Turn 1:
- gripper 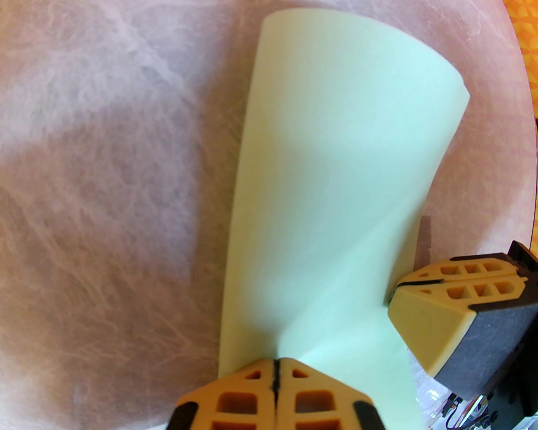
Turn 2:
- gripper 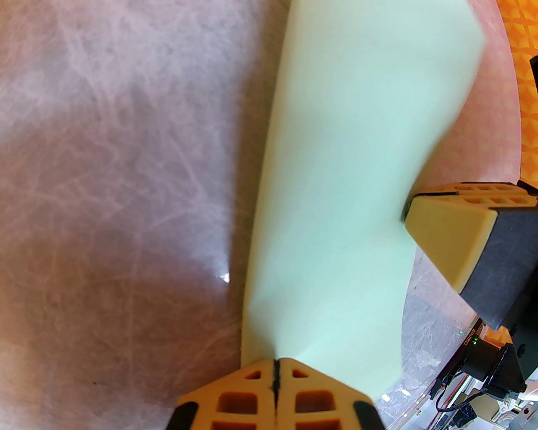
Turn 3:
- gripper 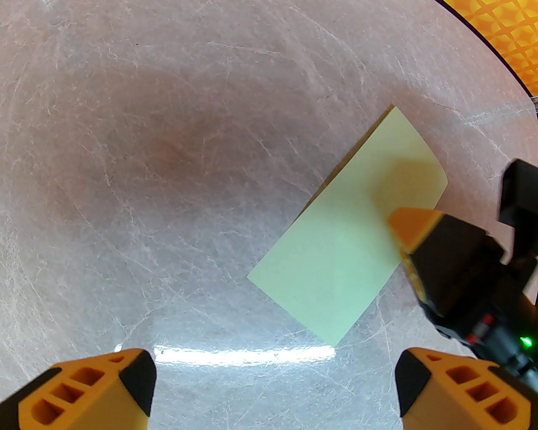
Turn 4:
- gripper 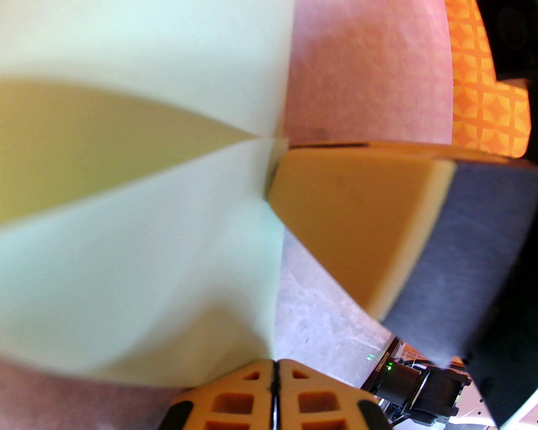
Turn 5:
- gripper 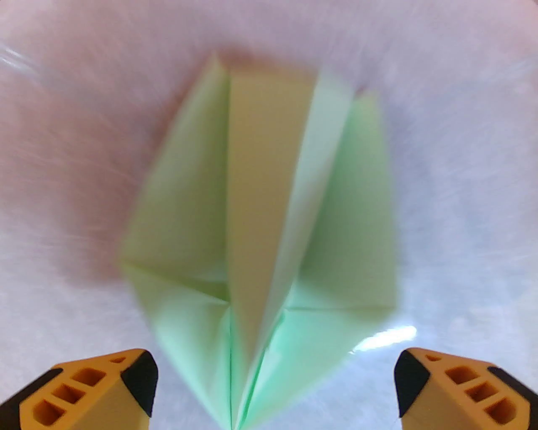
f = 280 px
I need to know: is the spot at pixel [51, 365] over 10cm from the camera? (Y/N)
Y.
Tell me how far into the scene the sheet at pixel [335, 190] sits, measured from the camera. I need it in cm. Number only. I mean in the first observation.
8.1
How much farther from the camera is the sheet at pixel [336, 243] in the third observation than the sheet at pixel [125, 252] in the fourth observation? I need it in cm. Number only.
16.7
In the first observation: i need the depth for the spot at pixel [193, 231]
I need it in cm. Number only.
7.1
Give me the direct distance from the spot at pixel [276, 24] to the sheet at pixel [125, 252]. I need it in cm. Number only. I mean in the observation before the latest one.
6.4
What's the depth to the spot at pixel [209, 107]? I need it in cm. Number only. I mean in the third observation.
18.3
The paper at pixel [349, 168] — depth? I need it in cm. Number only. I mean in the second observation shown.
8.3
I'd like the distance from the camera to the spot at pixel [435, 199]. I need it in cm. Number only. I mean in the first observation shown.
11.9
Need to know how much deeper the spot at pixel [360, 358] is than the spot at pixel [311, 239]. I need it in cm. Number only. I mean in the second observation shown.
4.3
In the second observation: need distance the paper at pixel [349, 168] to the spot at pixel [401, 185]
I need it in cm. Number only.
3.4
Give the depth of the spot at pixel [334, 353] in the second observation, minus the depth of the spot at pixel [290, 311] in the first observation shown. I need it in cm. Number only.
2.5
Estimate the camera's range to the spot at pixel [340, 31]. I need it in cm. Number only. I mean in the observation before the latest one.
7.9
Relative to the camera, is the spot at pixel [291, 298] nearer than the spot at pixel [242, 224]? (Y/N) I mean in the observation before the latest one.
N.
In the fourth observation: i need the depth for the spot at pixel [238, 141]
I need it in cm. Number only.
6.1
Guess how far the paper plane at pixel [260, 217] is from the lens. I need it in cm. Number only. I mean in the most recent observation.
13.0
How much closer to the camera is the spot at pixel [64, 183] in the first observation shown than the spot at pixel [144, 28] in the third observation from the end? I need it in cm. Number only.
11.0
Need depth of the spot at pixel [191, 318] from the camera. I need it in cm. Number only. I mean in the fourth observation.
6.4
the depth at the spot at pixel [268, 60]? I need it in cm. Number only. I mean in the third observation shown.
19.3
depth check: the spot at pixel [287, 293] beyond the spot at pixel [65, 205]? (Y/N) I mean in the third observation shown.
Y.
